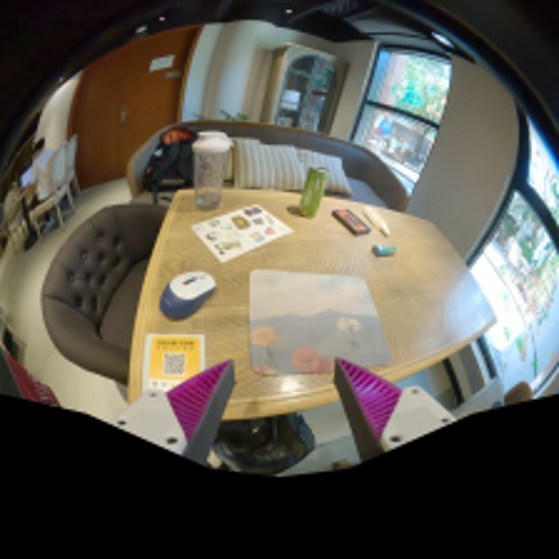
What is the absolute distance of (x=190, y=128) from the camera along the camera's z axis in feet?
4.043

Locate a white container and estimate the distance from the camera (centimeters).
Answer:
(210,165), 45.9 centimeters

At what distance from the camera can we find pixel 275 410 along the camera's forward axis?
268 millimetres

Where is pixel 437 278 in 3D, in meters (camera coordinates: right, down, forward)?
(0.507, -0.003, 0.565)

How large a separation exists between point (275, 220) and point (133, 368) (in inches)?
19.09

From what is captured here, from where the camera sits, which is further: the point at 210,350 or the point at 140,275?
the point at 140,275

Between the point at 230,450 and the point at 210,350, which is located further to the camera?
the point at 230,450

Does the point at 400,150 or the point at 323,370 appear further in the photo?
the point at 400,150

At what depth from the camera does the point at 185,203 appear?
57.4cm

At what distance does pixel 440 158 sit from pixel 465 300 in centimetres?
113.7

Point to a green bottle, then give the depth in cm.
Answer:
(313, 190), 56.0 cm

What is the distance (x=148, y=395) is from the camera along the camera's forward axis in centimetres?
8.8

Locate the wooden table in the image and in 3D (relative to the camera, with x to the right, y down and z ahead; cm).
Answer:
(375, 280), at (22.9, 0.4, 49.0)

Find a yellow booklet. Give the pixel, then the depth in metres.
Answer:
(170, 360), 0.283 metres

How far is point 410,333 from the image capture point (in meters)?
0.398

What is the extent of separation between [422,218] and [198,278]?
1.526m

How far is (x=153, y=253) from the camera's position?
42.5 cm

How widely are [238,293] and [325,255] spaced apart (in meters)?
0.236

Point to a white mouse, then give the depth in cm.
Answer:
[190, 285], 35.0 cm

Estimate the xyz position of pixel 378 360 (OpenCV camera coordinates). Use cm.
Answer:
(17.6, 14.6, 34.4)

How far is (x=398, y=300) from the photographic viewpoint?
0.458 m

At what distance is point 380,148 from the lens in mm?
1835

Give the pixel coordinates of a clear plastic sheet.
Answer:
(310, 313)
